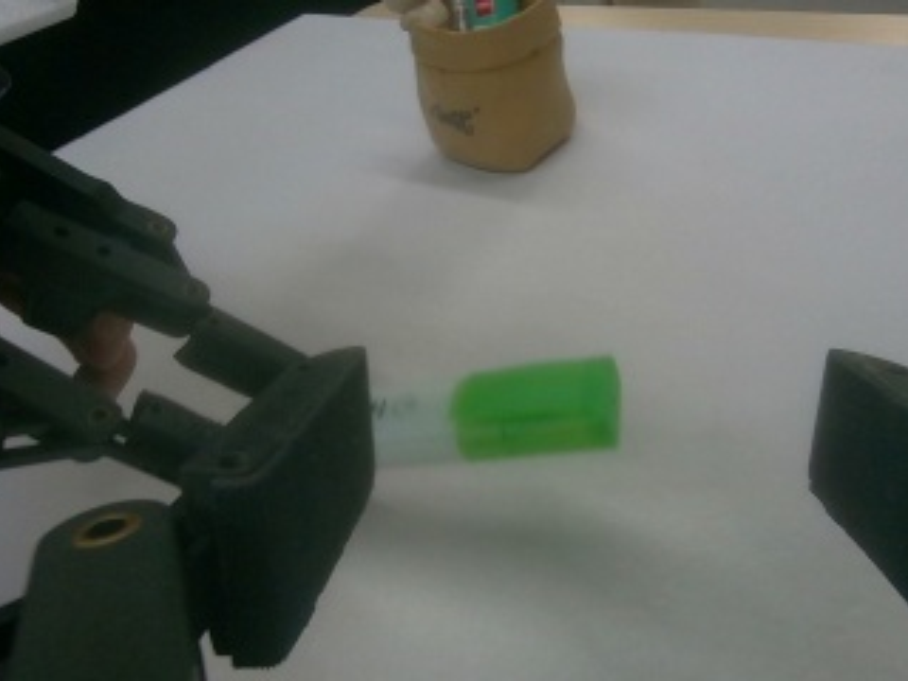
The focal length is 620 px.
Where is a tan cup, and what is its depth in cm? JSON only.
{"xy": [486, 75], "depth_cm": 29.5}
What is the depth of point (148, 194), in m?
0.40
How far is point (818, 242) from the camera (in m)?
0.26
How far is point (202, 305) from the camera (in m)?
0.18
